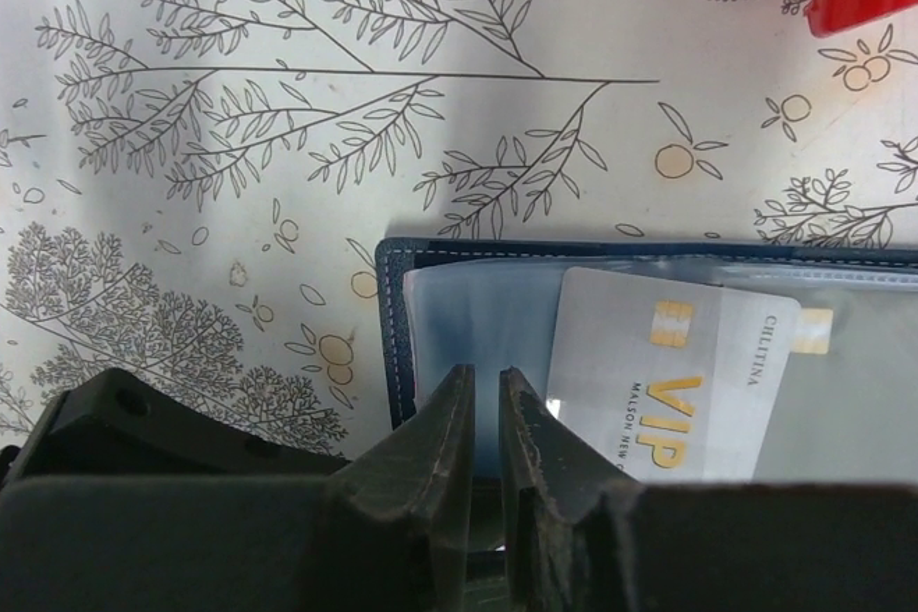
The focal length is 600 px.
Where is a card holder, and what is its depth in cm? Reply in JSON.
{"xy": [403, 253], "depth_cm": 16.3}
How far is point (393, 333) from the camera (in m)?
0.172
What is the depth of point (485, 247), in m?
0.157
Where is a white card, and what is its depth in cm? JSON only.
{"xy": [669, 347], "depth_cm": 14.5}
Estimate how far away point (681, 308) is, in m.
0.142
